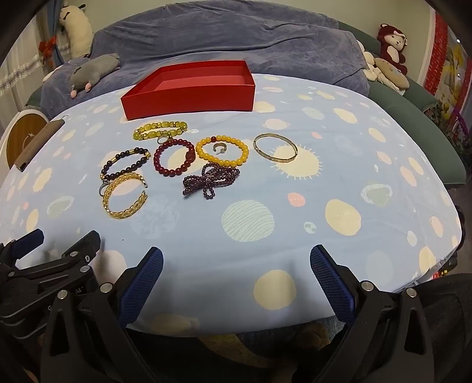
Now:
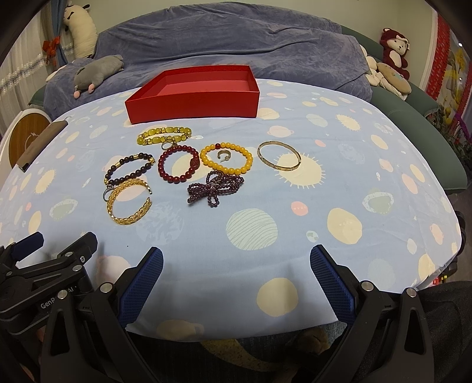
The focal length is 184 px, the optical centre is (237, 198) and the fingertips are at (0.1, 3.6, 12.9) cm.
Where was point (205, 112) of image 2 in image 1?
[200, 106]
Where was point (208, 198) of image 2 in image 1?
[203, 190]
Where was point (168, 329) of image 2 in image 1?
[163, 324]
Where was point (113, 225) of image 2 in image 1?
[109, 219]
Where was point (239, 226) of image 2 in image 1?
[235, 218]
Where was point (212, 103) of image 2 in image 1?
[207, 97]
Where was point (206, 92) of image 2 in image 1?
[201, 86]
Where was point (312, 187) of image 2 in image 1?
[309, 178]
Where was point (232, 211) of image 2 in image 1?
[227, 203]
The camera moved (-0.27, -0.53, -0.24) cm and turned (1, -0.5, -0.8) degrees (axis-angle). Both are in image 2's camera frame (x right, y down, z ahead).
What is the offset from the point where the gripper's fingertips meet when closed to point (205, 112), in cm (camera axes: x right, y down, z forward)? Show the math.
Same point in image 1: (200, 106)
Lens distortion: too large to triangulate
Depth by eye ≈ 28.5 cm
Right of the camera ≈ -5.4 cm
Down from the camera ≈ -14.6 cm
Offset = (right, down, depth) − fingertips = (-5.4, -14.6, 28.5) − (0.1, 3.6, 12.9) = (-5.5, -18.2, 15.6) cm
Would the fingertips close on that exact spot? no
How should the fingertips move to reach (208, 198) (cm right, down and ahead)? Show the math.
Same point in image 1: (203, 190)
Lens distortion: small
With the camera's turn undone = (203, 190) rotated by (-1, 0.5, 0.8) degrees = (205, 193)
Disparity in y = 193 − 198 = -5 px, too small to triangulate
Depth by eye ≈ 18.6 cm
Right of the camera = (x − centre x) × depth ÷ focal length = (208 − 237) × 18.6 ÷ 184 = -2.9 cm
Down from the camera = (y − centre y) × depth ÷ focal length = (198 − 198) × 18.6 ÷ 184 = 0.0 cm
Offset = (right, down, depth) − fingertips = (-2.9, 0.0, 18.6) − (0.1, 3.6, 12.9) = (-3.0, -3.6, 5.7) cm
Would the fingertips close on that exact spot? no
